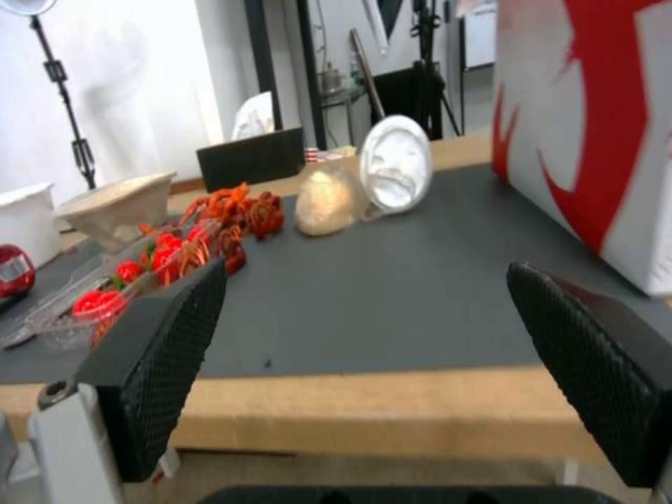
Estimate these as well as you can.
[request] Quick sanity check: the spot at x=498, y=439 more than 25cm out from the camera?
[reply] No
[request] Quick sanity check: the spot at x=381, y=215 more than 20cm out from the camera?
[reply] Yes
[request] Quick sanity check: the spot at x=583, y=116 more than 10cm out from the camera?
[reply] Yes
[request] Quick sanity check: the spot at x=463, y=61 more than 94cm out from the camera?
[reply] Yes
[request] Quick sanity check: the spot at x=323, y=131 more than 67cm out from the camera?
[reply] Yes
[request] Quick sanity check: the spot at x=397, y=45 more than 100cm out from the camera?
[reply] Yes
